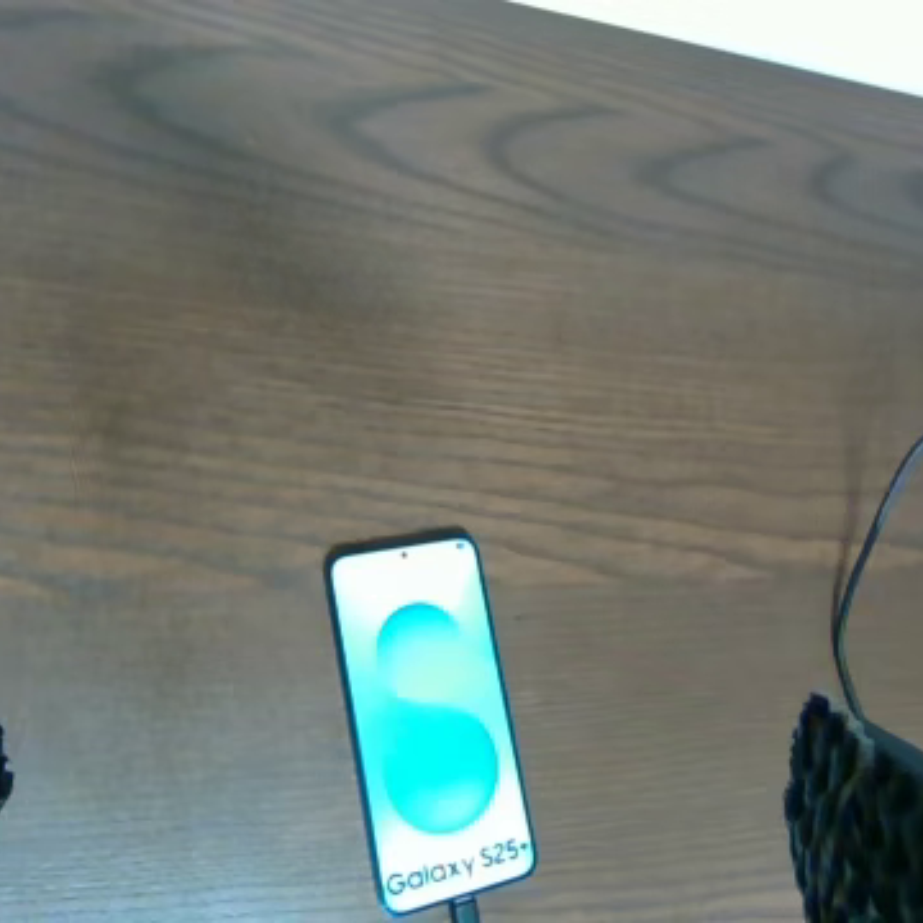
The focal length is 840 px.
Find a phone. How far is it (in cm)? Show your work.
Location: (429, 708)
Edge pixels: (353, 732), (509, 706)
Size in pixels = √((509 - 353)² + (732 - 706)²) = 158 px
Actual size ≈ 7.5 cm
Depth = focal length · actual size / size in pixels = 840 · 7.5 / 158 = 39.9 cm
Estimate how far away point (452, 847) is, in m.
0.366
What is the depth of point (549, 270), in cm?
46.5
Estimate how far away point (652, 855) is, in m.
0.404
